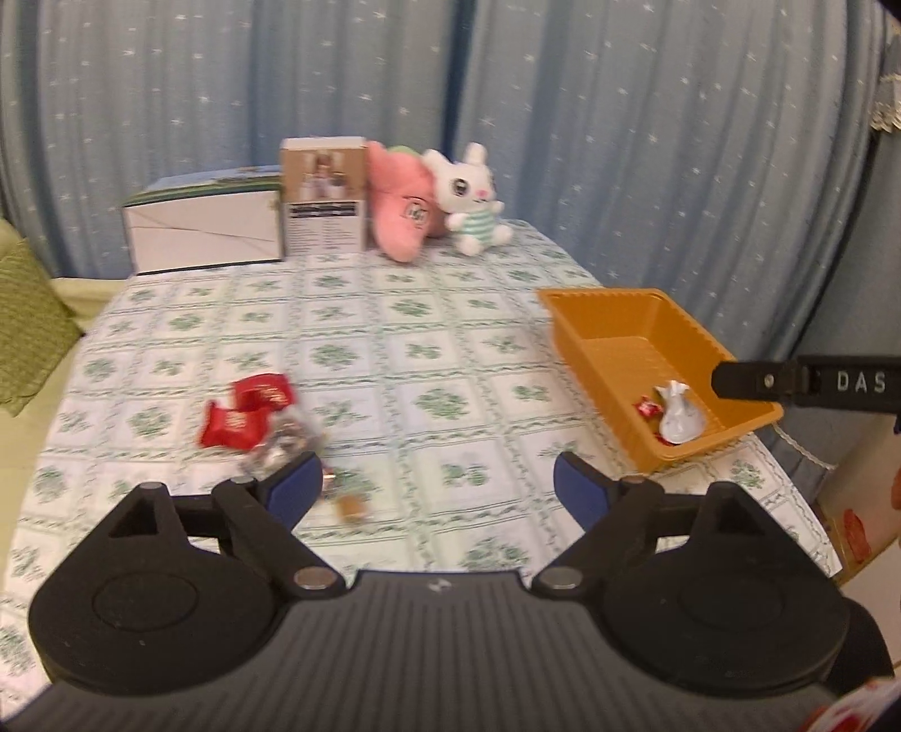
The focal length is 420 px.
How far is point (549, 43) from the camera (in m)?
0.682
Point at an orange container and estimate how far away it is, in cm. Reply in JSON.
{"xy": [624, 344], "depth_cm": 54.1}
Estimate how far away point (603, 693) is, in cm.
3.6
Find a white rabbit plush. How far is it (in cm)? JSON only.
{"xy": [464, 186], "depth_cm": 64.4}
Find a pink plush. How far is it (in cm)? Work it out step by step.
Pixel: (401, 184)
Endpoints: (369, 203), (434, 196)
Size in the image = √((434 − 369)² + (203 − 196)²) = 65 px
True size ≈ 11.0 cm
Depth = focal length × true size / size in the image = 420 × 11.0 / 65 = 71.1 cm
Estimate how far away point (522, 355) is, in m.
0.498
